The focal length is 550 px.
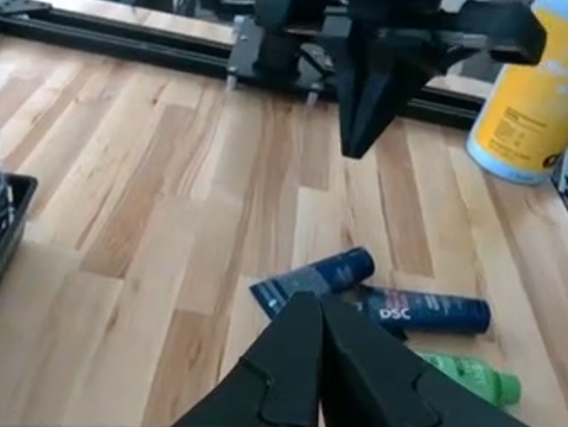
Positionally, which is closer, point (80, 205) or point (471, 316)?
point (471, 316)

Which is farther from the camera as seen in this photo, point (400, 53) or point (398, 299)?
point (398, 299)

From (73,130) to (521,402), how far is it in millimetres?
499

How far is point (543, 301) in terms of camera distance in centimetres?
51.9

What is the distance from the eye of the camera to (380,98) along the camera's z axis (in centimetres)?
35.2

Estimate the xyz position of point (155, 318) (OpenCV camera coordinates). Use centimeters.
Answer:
(-9.8, 8.0, 41.2)

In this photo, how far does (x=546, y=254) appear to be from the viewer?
579 mm

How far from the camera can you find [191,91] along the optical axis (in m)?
0.70

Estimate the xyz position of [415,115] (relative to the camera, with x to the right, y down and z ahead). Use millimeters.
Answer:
(180, -134, 764)

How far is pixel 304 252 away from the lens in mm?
505

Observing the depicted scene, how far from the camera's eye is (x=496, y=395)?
0.40 m

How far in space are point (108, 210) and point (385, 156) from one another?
1.114ft

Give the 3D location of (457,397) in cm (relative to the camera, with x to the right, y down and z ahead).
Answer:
(2.1, 2.2, 6.5)

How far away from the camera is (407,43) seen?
0.33 metres

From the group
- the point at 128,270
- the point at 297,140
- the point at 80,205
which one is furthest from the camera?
the point at 297,140

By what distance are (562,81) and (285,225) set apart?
0.34 metres

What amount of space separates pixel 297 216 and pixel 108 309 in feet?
0.69

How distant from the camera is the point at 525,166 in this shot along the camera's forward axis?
2.195 ft

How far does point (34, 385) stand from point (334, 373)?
1.073ft

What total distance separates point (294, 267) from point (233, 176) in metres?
0.14

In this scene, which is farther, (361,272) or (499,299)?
(499,299)

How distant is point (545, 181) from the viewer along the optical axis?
0.70 m

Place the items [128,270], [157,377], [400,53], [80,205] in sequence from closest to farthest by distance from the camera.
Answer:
[400,53], [157,377], [128,270], [80,205]
